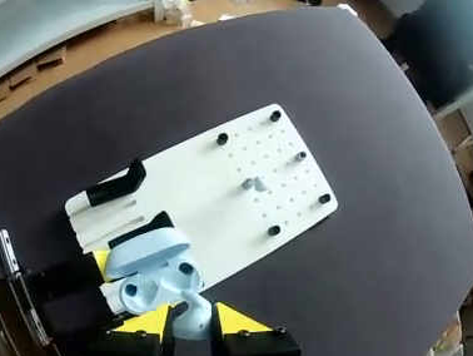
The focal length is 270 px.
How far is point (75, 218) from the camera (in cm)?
27.7
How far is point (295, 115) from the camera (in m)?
0.33
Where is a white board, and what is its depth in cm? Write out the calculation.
Pixel: (195, 179)
Edges: (171, 148), (234, 274)
Apparent size = sqrt((234 - 171)^2 + (274 - 148)^2) = 141 px
True size ≈ 15.9 cm
Distance = focal length * true size / apparent size = 270 * 15.9 / 141 = 30.4 cm
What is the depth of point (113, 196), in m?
0.27
